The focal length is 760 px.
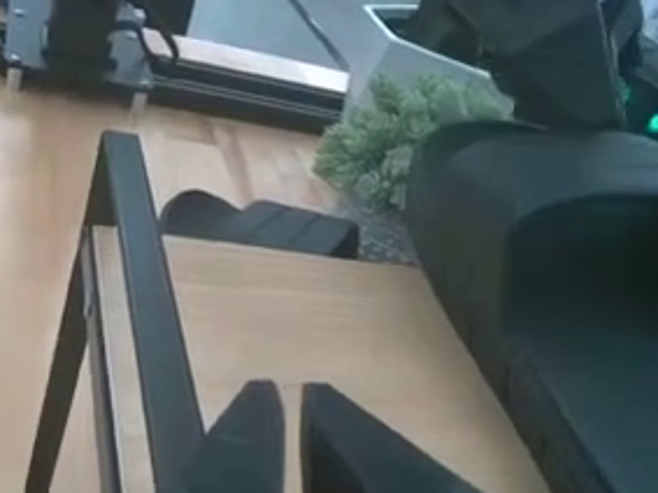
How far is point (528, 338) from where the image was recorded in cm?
22.3

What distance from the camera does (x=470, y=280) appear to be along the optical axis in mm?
246

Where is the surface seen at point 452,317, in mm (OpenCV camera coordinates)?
(40, 24, 262)

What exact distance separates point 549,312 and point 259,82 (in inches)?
23.33

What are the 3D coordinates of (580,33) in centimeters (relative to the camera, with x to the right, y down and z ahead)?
(8.4, -7.2, 27.9)

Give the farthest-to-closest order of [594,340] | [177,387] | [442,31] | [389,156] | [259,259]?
1. [442,31]
2. [389,156]
3. [259,259]
4. [594,340]
5. [177,387]

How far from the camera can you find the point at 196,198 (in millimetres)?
518

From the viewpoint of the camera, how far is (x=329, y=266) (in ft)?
0.89

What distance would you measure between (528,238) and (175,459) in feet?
0.44

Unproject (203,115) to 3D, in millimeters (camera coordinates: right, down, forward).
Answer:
(-119, -122, 711)

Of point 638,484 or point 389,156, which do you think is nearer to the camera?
point 638,484

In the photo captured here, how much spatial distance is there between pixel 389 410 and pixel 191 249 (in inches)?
3.28

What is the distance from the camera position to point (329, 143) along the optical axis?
1.779 feet

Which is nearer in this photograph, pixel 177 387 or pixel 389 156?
pixel 177 387

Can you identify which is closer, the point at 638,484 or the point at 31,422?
the point at 638,484

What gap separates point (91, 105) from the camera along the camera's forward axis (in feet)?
2.10

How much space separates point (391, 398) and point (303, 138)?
0.55 m

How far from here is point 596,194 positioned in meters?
0.23

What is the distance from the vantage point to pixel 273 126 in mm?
742

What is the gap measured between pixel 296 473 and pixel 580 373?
83 mm

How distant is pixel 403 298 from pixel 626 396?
3.30 inches

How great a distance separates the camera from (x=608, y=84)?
11.05 inches

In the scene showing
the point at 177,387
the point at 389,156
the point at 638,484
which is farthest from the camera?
the point at 389,156
